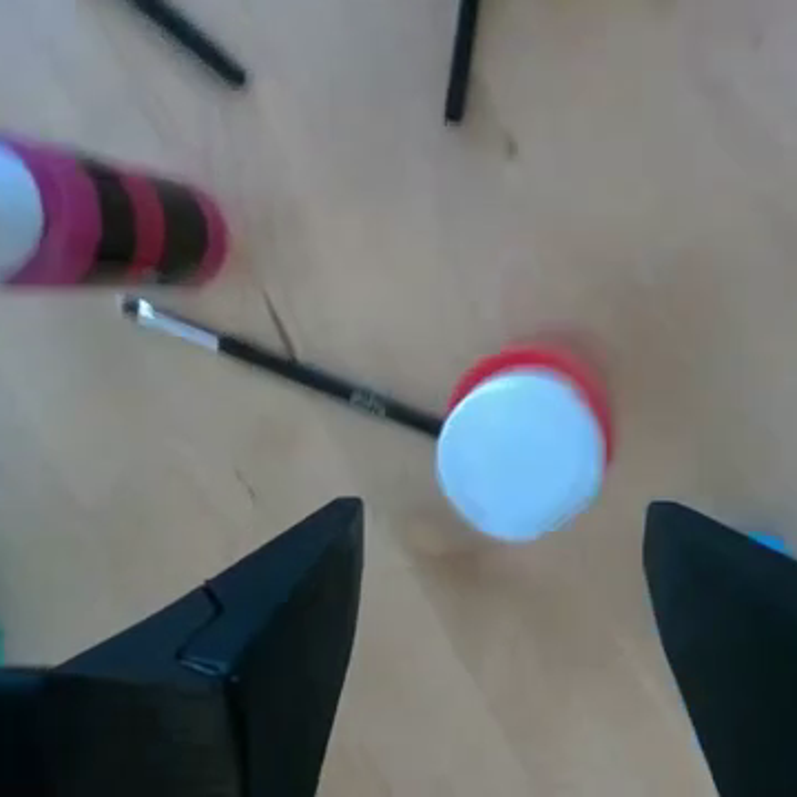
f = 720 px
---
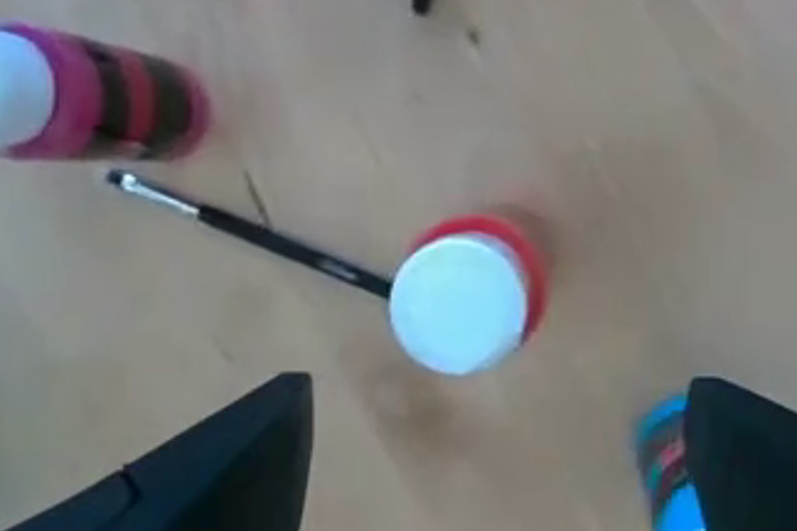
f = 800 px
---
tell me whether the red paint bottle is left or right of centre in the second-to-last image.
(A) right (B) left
A
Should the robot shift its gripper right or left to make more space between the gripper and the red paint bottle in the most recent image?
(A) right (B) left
A
